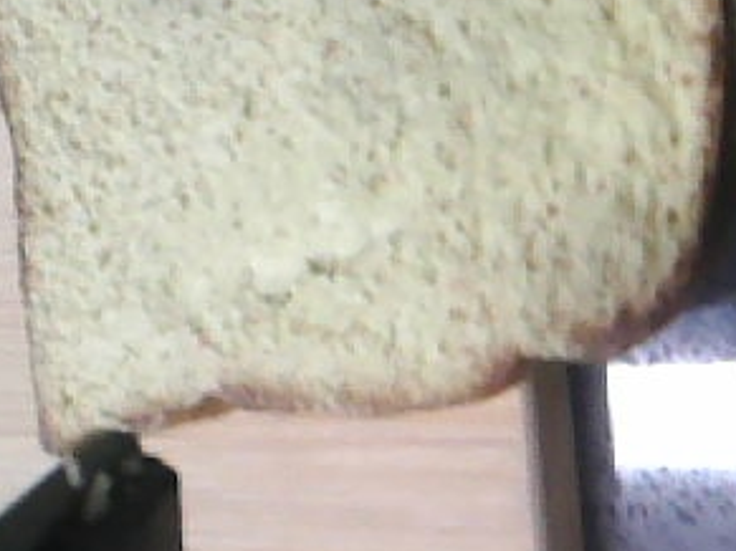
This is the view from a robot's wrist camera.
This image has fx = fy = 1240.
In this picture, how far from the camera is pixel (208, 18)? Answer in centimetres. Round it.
~22 centimetres
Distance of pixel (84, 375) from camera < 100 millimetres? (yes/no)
No
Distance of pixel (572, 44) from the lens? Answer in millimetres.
~182 millimetres
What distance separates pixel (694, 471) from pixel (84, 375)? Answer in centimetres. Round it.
~11 centimetres
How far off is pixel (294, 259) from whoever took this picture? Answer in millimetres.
~213 millimetres
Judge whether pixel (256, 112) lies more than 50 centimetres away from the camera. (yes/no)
No
